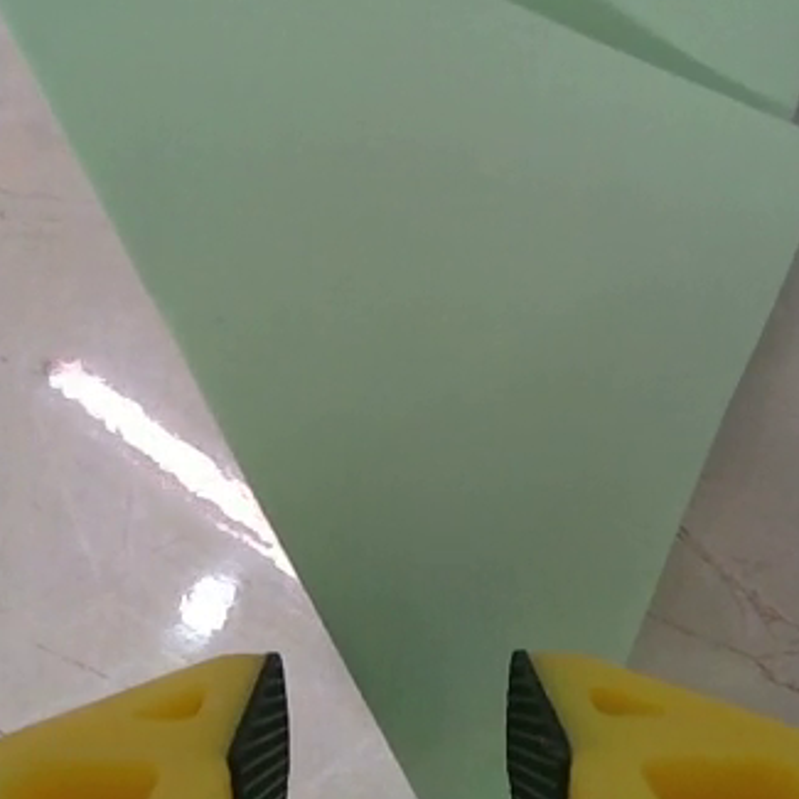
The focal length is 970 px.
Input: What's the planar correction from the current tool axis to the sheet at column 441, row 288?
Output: Right: 0.006 m, then up: 0.027 m.
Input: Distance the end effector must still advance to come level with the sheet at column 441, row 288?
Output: Approx. 0.038 m.
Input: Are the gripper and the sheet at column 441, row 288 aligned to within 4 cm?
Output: Yes
